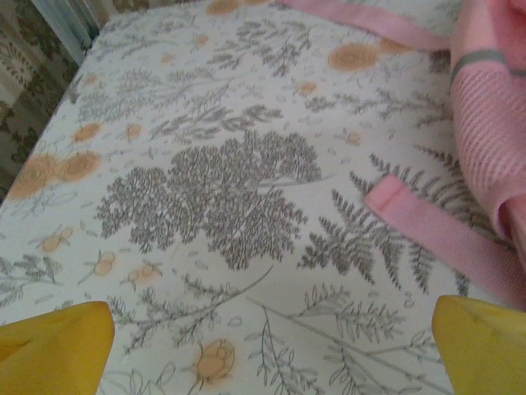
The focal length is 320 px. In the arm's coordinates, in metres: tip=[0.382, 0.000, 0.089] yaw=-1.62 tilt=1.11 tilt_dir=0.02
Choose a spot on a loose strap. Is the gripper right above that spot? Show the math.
Loose strap: pixel (444, 238)
Spot straight below the gripper: (294, 361)
Error right in the image ≈ 0.084 m
Error up in the image ≈ 0.055 m
Image right, in the arm's axes = (cos(yaw), sin(yaw)) = (cos(-1.62), sin(-1.62)) = (-0.049, -0.999)
Image up, in the arm's axes = (-sin(yaw), cos(yaw)) = (0.999, -0.049)
Move = error right × image right + error up × image up = 0.084 × (-0.049, -0.999) + 0.055 × (0.999, -0.049) = (0.051, -0.087) m
Target = tip + move = (0.382, 0.000) + (0.051, -0.087) = (0.433, -0.087) m
Distance to move = √(0.051² + (-0.087)²) = 0.101 m
Lined up (within 0.02 m)? 0.101 ≥ 0.02, so no
